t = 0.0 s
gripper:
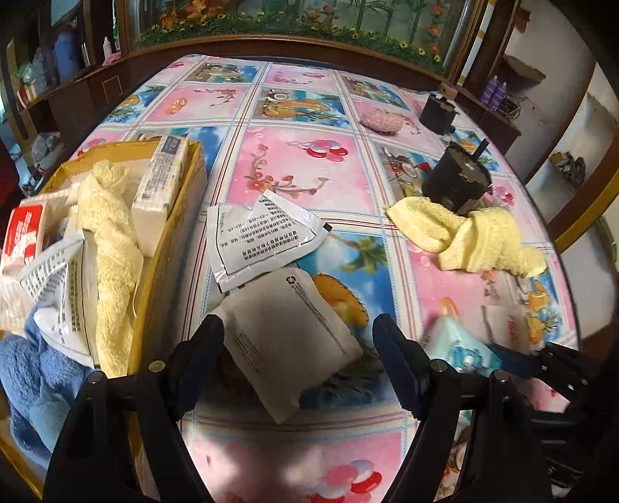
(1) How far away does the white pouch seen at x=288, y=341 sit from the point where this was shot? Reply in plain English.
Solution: The depth is 12.8 cm.
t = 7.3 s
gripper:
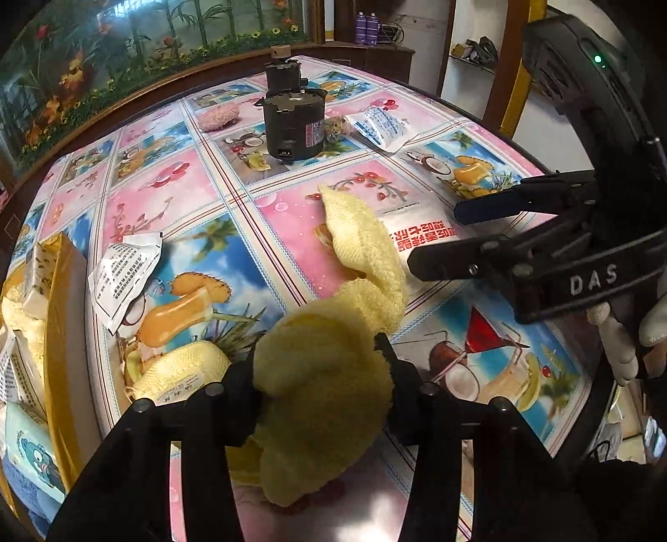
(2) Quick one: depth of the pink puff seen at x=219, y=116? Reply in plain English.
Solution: I'd estimate 25.7 cm.
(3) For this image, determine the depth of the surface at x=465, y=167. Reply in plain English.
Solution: The camera is 22.5 cm from the surface at x=465, y=167.
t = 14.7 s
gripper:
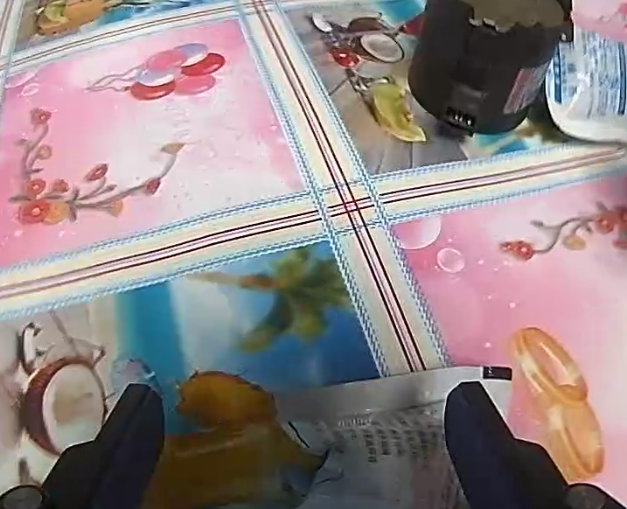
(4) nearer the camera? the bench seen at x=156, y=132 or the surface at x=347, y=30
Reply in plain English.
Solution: The bench seen at x=156, y=132 is closer to the camera.
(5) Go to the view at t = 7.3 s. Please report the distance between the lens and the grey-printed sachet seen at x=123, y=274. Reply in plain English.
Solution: 14.1 cm from the camera.
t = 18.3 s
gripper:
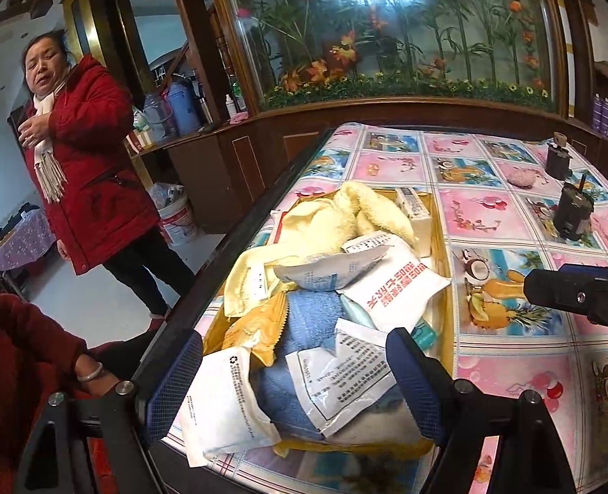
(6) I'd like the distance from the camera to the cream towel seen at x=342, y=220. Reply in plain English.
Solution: Estimated at 24.2 cm.
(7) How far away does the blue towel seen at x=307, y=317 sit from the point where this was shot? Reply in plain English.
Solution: It's roughly 19.5 cm from the lens.
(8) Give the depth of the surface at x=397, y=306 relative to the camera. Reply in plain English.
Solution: It's roughly 18.2 cm from the lens.
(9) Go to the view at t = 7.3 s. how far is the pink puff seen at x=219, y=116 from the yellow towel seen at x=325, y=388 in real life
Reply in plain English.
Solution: My estimate is 32.0 cm.
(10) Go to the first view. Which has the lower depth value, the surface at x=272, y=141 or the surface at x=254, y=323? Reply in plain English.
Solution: Looks like the surface at x=254, y=323.
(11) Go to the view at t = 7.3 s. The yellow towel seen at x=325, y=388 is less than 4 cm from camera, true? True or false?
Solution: false
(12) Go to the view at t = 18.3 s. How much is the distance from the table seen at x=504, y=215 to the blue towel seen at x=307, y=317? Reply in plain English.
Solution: Looks like 31.8 cm.
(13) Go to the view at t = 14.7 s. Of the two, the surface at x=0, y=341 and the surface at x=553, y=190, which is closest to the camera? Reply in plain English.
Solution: The surface at x=0, y=341, it seems.
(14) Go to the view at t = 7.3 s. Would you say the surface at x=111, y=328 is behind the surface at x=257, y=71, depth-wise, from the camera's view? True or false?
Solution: false
